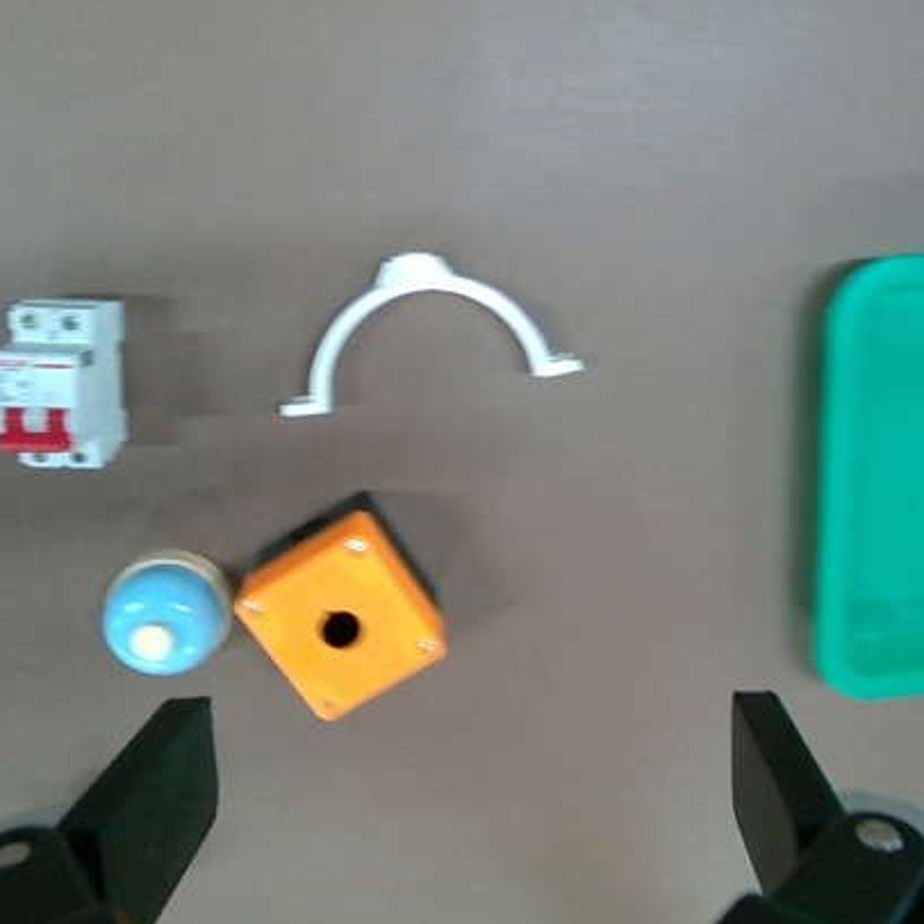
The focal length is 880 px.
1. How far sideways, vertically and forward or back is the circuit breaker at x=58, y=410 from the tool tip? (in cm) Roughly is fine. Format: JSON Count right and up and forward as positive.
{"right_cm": -20, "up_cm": 2, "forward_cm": 23}
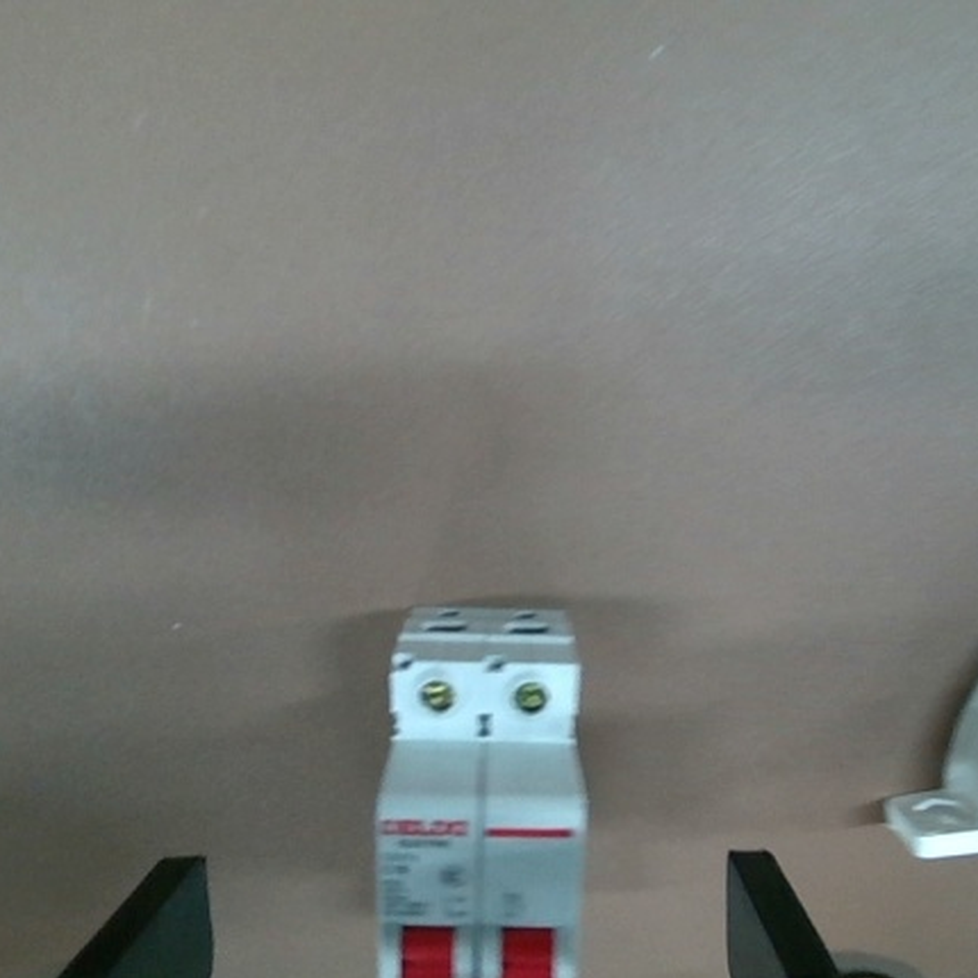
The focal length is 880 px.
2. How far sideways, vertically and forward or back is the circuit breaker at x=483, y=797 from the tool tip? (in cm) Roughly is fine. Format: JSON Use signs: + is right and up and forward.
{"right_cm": 0, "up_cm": 2, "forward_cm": -1}
